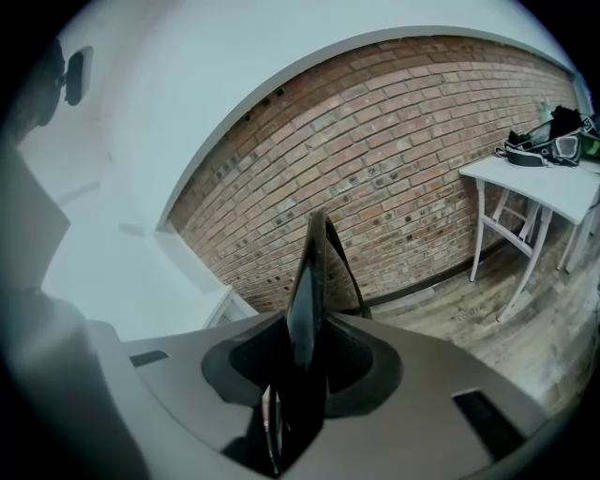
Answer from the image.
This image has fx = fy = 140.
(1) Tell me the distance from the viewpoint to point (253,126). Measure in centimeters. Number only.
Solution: 50.9
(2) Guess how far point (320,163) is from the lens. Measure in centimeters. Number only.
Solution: 56.0
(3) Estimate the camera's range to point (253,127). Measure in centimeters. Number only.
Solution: 51.4
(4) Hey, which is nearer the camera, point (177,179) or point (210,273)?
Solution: point (177,179)
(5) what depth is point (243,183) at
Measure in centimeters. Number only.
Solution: 65.8
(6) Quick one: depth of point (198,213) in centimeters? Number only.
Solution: 80.3
